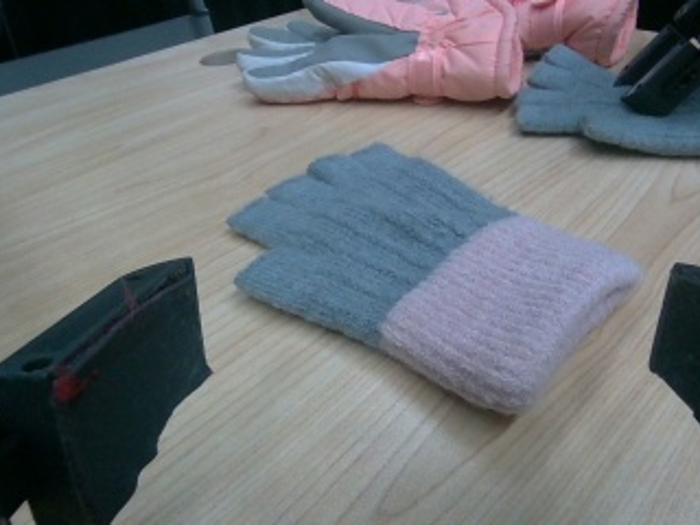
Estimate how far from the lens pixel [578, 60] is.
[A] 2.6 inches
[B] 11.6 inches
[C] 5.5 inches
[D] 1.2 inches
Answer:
B
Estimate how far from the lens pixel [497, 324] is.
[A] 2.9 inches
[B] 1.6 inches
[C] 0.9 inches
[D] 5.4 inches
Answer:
D
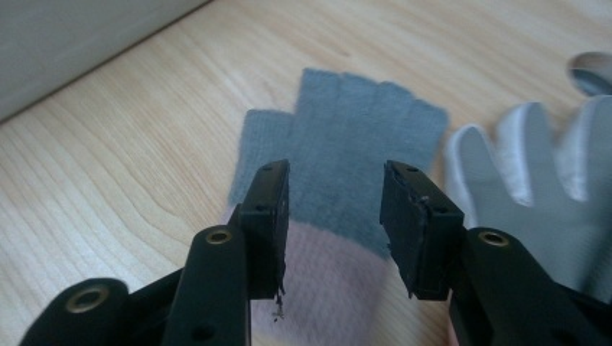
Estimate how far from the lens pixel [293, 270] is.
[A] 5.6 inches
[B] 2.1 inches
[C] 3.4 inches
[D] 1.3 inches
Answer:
A
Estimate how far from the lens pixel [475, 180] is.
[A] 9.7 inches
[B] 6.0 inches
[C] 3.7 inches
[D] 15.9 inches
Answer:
B
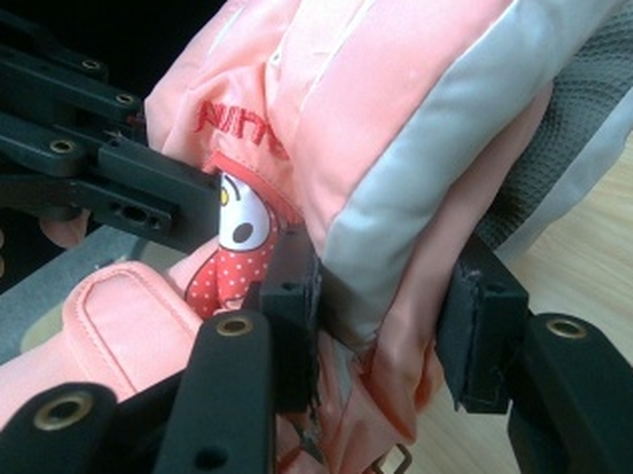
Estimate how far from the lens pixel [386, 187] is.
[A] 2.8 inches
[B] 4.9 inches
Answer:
A
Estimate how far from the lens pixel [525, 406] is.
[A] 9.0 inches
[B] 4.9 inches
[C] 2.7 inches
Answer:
C
